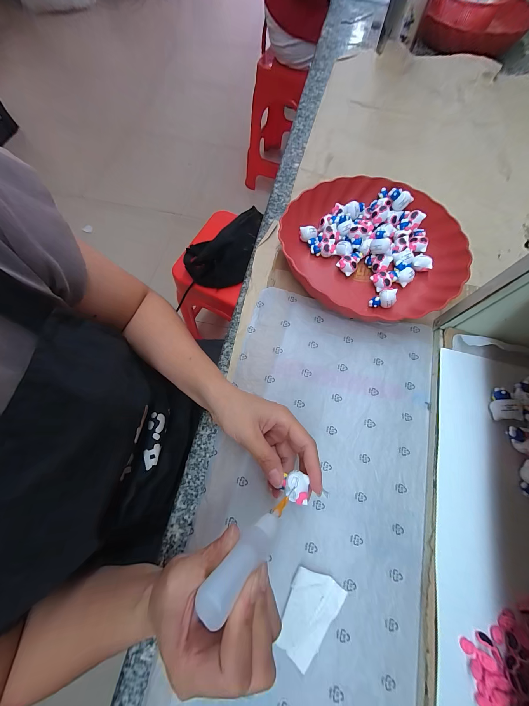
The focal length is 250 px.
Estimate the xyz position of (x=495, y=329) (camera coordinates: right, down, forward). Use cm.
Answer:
(26.6, -2.7, 28.5)

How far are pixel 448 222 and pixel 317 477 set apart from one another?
1.271ft

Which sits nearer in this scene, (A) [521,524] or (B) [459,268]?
(A) [521,524]

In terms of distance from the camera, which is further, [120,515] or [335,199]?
[335,199]

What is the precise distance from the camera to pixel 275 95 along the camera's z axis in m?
1.20

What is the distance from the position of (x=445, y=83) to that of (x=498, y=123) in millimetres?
154

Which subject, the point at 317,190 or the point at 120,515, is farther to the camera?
the point at 317,190

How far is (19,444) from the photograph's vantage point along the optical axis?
0.576 ft

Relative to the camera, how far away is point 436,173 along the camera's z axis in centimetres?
45.3

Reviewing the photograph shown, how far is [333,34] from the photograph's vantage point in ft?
2.09

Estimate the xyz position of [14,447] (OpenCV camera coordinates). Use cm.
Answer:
(-17.6, 6.7, 17.3)

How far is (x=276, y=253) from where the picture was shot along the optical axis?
377 mm

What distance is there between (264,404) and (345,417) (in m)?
0.11

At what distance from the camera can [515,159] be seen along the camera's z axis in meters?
0.44

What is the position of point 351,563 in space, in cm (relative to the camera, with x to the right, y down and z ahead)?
(8.5, 20.5, 24.0)

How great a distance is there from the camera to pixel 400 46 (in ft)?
1.85

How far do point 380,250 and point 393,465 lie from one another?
275 mm

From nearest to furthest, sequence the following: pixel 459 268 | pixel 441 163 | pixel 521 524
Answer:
pixel 521 524
pixel 459 268
pixel 441 163

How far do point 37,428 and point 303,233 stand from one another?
1.237 ft

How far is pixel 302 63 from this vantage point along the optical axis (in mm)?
1035

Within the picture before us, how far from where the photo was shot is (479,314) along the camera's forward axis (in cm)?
27.4

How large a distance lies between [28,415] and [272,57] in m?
1.64

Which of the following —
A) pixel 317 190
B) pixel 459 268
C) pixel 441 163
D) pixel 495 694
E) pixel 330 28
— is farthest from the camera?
pixel 330 28
